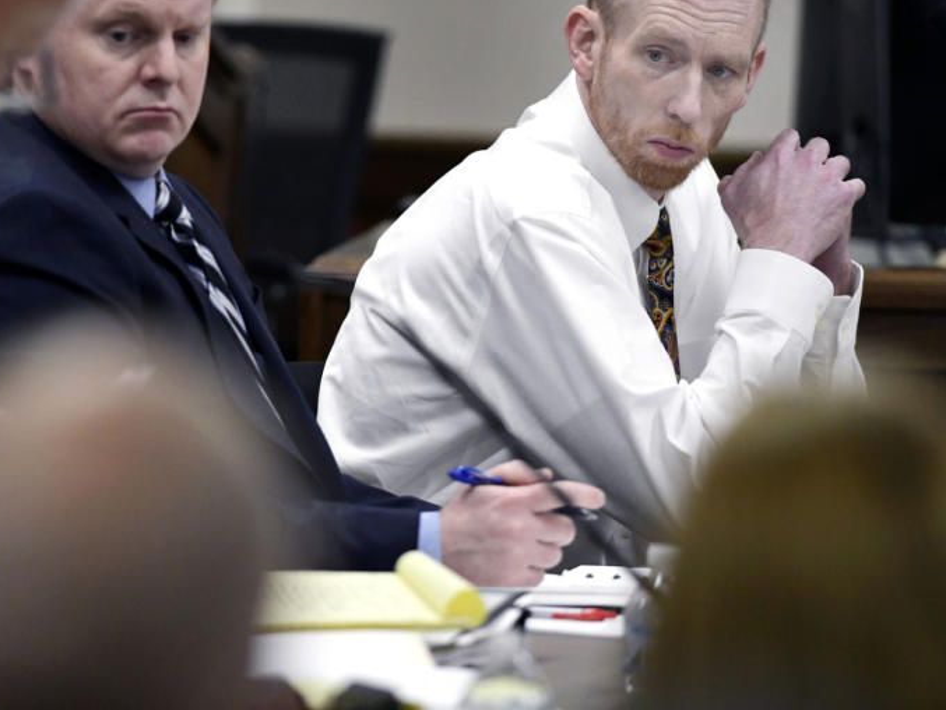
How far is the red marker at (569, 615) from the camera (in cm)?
559.0
